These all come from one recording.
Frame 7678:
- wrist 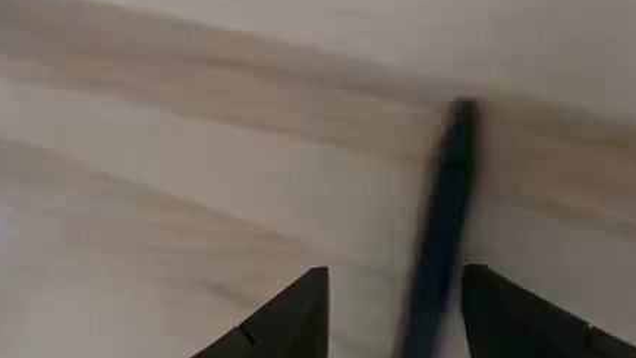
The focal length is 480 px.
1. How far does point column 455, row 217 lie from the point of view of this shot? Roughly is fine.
around 0.11 m
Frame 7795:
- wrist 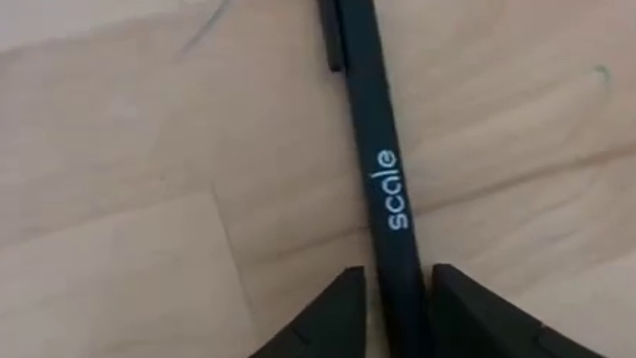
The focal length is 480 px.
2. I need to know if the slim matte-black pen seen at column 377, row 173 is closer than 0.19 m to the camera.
yes
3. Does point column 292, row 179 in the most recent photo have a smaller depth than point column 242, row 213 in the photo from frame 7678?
yes
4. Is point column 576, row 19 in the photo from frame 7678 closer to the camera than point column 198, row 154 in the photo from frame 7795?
yes
